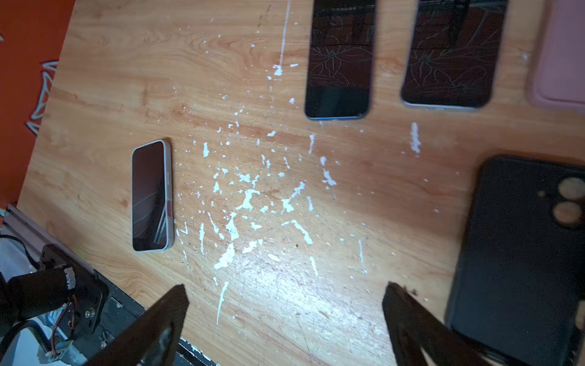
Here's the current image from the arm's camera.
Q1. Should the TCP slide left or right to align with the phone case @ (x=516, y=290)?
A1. Right

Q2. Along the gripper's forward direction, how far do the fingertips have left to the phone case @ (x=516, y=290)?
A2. Approximately 4.2 cm

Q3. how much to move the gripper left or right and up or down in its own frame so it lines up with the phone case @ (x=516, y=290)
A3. Right: 18.1 cm and down: 5.8 cm

